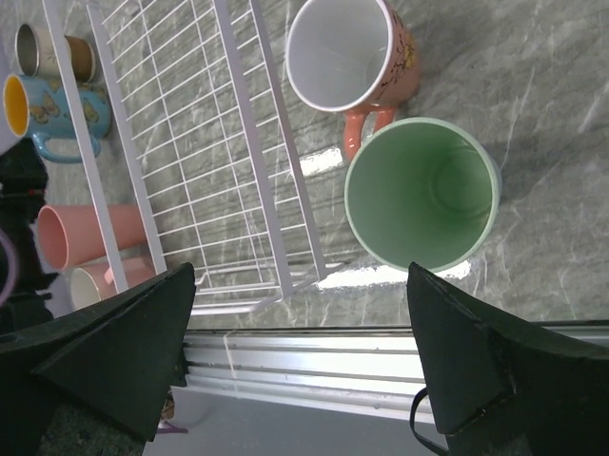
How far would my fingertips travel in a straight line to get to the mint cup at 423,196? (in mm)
196mm
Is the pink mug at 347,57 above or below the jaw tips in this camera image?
above
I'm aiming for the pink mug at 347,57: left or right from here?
right
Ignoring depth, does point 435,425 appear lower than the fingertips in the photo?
yes
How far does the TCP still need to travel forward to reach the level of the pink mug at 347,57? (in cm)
23.1cm
